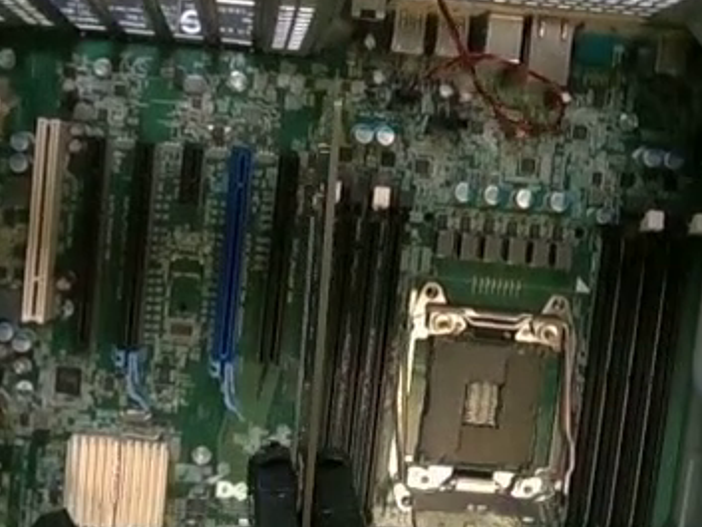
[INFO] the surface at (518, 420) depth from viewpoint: 358 millimeters
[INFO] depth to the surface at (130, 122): 327 millimeters
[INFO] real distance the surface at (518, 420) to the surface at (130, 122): 214 millimeters
